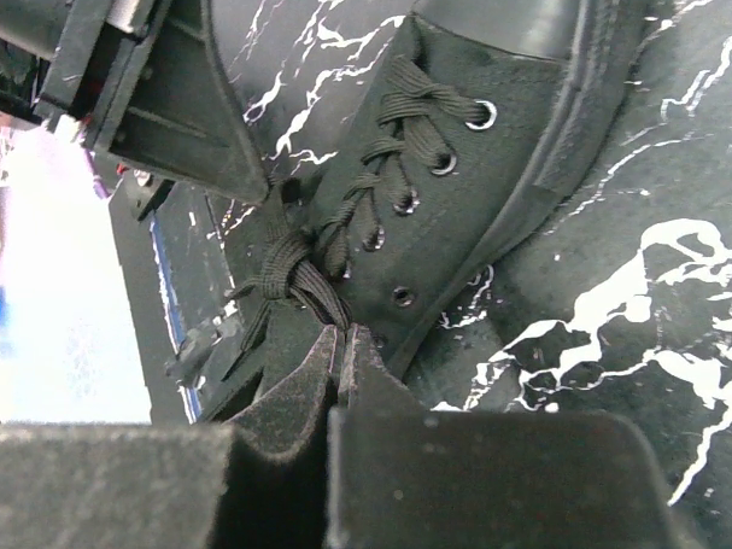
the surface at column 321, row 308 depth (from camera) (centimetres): 17.1
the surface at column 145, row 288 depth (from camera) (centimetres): 38.6
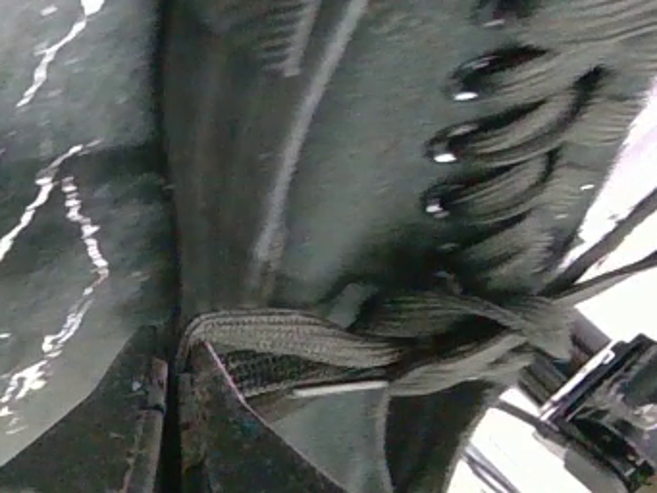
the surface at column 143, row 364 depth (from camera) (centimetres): 11.8
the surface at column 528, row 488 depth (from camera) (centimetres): 84.6
